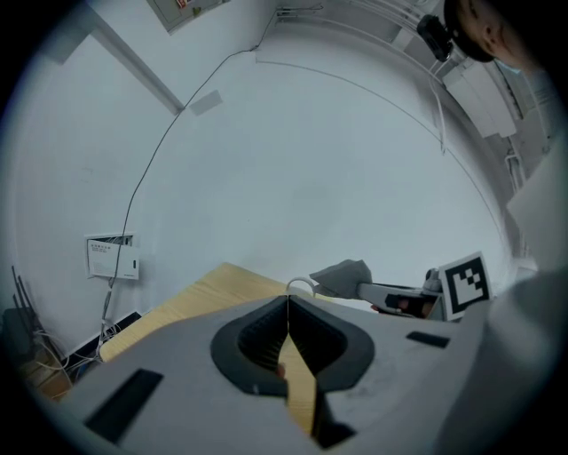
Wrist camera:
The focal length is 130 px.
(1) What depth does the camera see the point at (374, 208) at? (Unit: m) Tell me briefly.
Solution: 0.621 m or so.
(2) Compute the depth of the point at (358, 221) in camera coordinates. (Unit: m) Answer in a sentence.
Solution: It's about 0.625 m away.
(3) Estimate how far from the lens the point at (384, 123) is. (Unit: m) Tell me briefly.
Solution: About 0.599 m.
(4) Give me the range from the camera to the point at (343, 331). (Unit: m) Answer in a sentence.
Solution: The point at (343, 331) sits about 0.055 m away.
